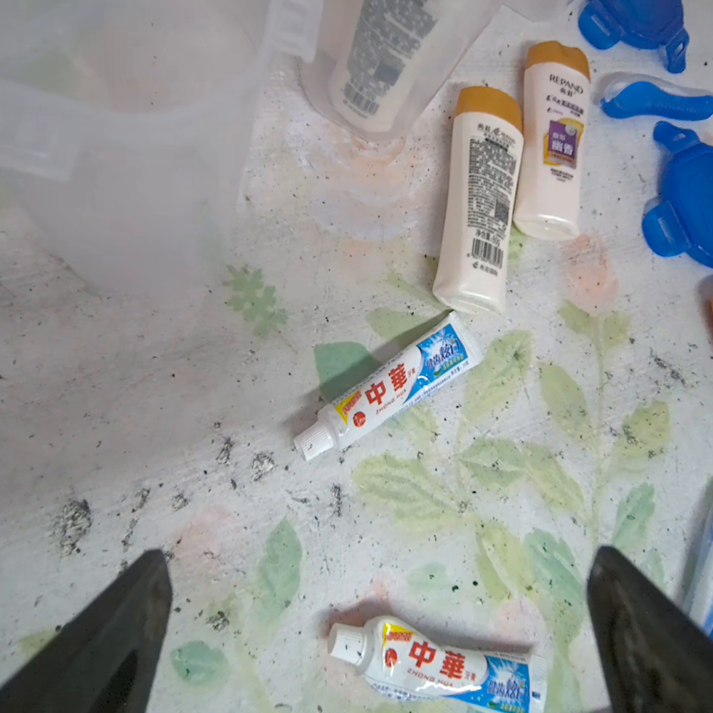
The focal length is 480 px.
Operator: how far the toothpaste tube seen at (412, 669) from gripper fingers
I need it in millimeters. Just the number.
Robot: 135
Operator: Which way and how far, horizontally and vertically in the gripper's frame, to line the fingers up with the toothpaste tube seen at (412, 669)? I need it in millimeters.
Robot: 11 right / 124 down
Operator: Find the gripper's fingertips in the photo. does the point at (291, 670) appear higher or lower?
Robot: lower
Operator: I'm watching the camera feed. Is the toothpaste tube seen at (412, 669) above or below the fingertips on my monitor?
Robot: below
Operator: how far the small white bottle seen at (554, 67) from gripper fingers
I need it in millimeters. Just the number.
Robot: 290
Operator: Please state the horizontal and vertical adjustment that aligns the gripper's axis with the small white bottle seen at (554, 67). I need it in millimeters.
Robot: 103 right / 79 up
